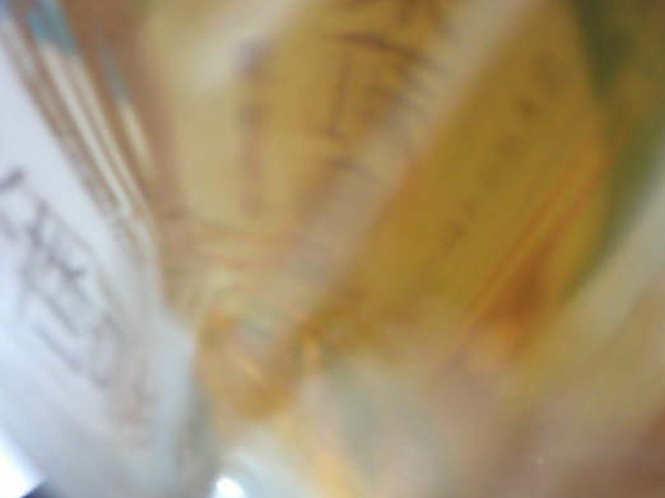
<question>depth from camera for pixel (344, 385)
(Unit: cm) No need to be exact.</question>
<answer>Roughly 13 centimeters from the viewpoint.</answer>
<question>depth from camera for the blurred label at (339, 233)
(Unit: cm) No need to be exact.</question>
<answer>Roughly 16 centimeters from the viewpoint.</answer>
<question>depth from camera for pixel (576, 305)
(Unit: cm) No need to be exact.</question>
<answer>Roughly 16 centimeters from the viewpoint.</answer>
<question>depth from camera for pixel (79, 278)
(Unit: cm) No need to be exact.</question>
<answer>Roughly 14 centimeters from the viewpoint.</answer>
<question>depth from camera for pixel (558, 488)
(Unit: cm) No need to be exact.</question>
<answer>Roughly 7 centimeters from the viewpoint.</answer>
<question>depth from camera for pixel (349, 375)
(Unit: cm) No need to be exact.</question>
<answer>Roughly 13 centimeters from the viewpoint.</answer>
